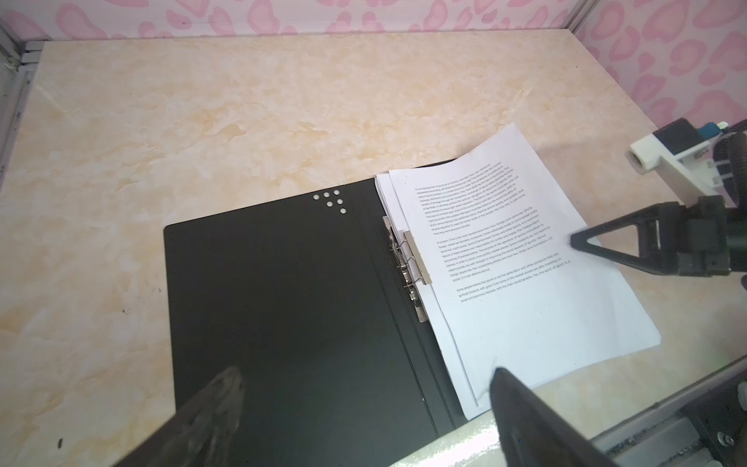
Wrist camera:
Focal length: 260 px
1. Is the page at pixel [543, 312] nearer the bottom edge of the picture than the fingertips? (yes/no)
No.
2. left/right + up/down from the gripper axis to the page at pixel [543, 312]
0.235 meters right, 0.149 meters down.
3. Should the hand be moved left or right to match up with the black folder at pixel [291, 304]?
Left.
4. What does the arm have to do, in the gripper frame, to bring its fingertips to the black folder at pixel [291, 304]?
0.081 meters left, 0.115 meters down, 0.175 meters forward.
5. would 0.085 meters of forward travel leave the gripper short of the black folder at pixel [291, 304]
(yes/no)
Yes.
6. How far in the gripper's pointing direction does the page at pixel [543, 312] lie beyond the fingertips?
~0.195 meters.
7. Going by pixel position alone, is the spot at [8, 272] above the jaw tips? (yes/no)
Yes.
